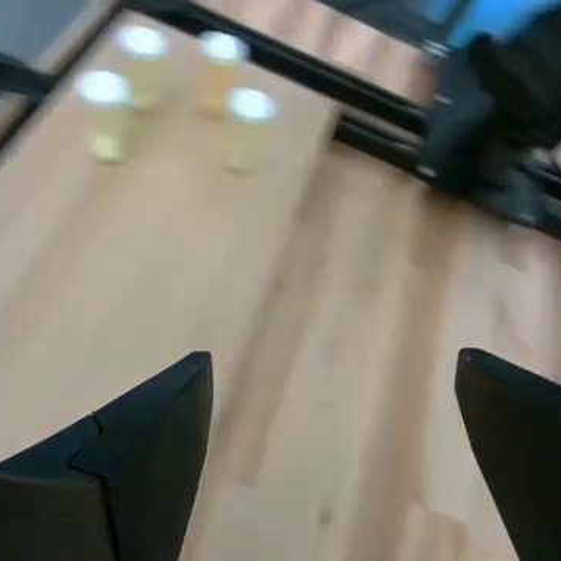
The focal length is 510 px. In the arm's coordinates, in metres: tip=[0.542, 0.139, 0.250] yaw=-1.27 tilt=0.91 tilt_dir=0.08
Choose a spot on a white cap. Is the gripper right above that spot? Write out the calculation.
White cap: at (144, 41)
Going straight down, the gripper lands at: (202, 509)
Error right in the picture ≈ -0.075 m
Error up in the picture ≈ 0.267 m
Picture right, in the arm's axes = (cos(yaw), sin(yaw)) = (cos(-1.27), sin(-1.27)) = (0.296, -0.955)
Picture up, in the arm's axes = (-sin(yaw), cos(yaw)) = (0.955, 0.296)
Move = error right × picture right + error up × picture up = -0.075 × (0.296, -0.955) + 0.267 × (0.955, 0.296) = (0.233, 0.151) m
Target = tip + move = (0.542, 0.139) + (0.233, 0.151) = (0.775, 0.290) m
Length of the move = √(0.233² + 0.151²) = 0.278 m
Lined up (within 0.02 m)? 0.278 ≥ 0.02, so no
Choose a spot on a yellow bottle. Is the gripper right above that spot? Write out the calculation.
Yellow bottle: at (226, 52)
Going straight down, the gripper lands at: (202, 509)
Error right in the picture ≈ -0.020 m (measured in the arm's xy plane; from this camera angle, the point appears right of the landing spot)
Error up in the picture ≈ 0.275 m
Picture right, in the arm's axes = (cos(yaw), sin(yaw)) = (cos(-1.27), sin(-1.27)) = (0.296, -0.955)
Picture up, in the arm's axes = (-sin(yaw), cos(yaw)) = (0.955, 0.296)
Move = error right × picture right + error up × picture up = -0.020 × (0.296, -0.955) + 0.275 × (0.955, 0.296) = (0.257, 0.101) m
Target = tip + move = (0.542, 0.139) + (0.257, 0.101) = (0.799, 0.240) m
Length of the move = √(0.257² + 0.101²) = 0.276 m
Lined up (within 0.02 m)? 0.276 ≥ 0.02, so no
